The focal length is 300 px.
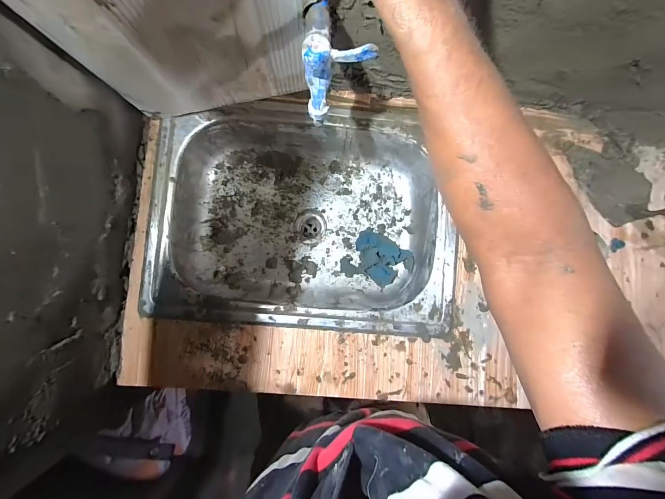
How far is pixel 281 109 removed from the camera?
54.4cm

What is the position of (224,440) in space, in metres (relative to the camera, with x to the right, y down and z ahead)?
(-0.517, 0.914, 1.430)

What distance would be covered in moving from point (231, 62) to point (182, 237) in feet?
1.032

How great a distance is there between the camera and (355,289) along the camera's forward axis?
64.6 cm

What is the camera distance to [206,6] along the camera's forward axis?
0.325 m

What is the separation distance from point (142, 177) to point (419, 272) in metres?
0.537

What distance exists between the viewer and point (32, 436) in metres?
0.370

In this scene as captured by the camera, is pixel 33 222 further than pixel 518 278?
Yes

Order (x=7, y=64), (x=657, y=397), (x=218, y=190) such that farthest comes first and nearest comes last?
(x=218, y=190) → (x=7, y=64) → (x=657, y=397)

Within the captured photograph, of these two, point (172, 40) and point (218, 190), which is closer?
point (172, 40)

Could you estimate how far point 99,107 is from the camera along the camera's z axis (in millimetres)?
427

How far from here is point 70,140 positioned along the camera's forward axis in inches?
15.10

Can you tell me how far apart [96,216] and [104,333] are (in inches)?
7.44

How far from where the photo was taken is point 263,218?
2.175 ft

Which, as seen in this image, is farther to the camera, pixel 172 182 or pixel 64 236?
pixel 172 182

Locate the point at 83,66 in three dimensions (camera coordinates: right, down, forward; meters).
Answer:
(-0.311, -0.228, 0.374)

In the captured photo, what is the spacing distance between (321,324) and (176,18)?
1.497 feet

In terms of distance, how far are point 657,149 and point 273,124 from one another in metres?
0.731

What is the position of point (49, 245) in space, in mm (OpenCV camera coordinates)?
(-342, -5, 362)

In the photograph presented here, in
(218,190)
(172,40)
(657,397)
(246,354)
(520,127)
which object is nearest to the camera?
(657,397)

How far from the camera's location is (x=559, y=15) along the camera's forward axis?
0.371 m

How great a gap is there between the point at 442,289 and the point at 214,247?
18.47 inches

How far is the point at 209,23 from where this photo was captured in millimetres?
349
